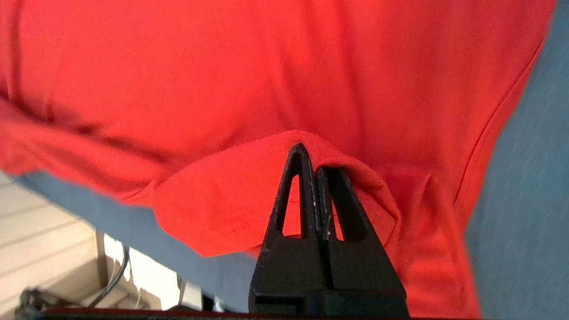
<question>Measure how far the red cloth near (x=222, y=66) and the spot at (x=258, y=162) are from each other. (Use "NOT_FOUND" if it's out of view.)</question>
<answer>8.6cm.</answer>
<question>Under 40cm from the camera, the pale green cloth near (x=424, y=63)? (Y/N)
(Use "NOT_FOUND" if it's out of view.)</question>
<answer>NOT_FOUND</answer>
